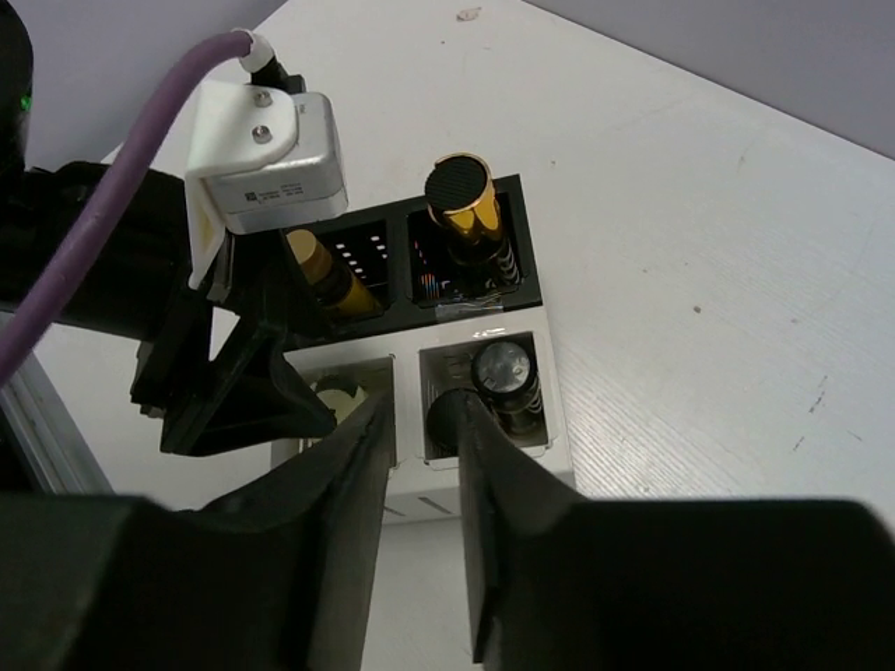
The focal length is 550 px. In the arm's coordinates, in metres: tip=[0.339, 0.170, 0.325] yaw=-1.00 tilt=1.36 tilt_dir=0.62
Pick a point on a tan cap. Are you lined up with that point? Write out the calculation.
Tan cap: pixel (315, 259)
Where the gripper would land, going straight down: (528, 540)
Gap right in the image ≈ -0.112 m
Gap up in the image ≈ 0.155 m
Image right, in the arm's axes = (cos(yaw), sin(yaw)) = (cos(-1.00), sin(-1.00)) = (0.540, -0.841)
Image up, in the arm's axes = (-sin(yaw), cos(yaw)) = (0.841, 0.540)
Move = gap right · image right + gap up · image up = -0.112 · (0.540, -0.841) + 0.155 · (0.841, 0.540) = (0.070, 0.178) m
Goal = tip + move = (0.339, 0.170) + (0.070, 0.178) = (0.409, 0.348) m
Distance to move = √(0.070² + 0.178²) = 0.191 m
Lined up (within 0.02 m)? 0.191 ≥ 0.02, so no
